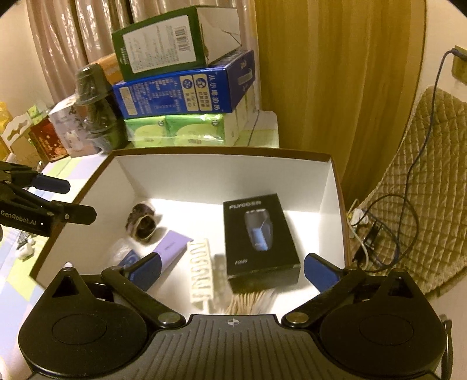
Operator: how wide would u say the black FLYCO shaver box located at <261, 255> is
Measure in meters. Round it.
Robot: 0.08 meters.
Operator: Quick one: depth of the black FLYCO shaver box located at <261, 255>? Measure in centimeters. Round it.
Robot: 23 centimeters.
